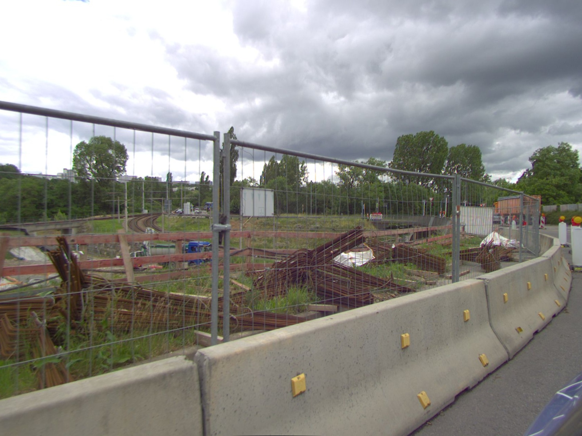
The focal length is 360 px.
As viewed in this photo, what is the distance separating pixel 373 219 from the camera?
204ft

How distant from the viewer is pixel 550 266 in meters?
6.20

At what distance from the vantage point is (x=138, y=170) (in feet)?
6.83

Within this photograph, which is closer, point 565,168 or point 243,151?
point 243,151

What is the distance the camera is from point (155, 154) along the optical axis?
2.16 meters

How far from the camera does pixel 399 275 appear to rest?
8443 millimetres

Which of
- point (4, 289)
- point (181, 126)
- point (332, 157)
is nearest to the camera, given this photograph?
point (181, 126)

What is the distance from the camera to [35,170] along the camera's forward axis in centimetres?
172

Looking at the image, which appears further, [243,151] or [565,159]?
[565,159]

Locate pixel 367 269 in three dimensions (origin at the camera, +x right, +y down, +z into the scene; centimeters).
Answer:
(186, 120, 889)

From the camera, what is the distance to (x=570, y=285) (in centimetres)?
731

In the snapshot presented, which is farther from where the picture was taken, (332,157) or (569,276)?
(569,276)

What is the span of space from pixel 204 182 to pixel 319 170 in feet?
3.53

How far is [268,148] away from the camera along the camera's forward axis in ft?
9.03

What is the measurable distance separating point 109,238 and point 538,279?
24.7 ft

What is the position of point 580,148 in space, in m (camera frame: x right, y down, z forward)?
(51.96, -12.17, 66.68)

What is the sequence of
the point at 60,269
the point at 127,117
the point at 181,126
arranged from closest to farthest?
the point at 127,117
the point at 181,126
the point at 60,269

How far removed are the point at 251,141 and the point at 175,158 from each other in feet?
2.07

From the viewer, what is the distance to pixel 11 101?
1.65m

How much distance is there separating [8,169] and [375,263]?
25.0 feet

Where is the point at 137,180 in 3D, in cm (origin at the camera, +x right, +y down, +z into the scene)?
(-90, -21, 209)

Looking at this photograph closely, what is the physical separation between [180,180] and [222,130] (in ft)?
1.46

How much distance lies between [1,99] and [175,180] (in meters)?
0.91
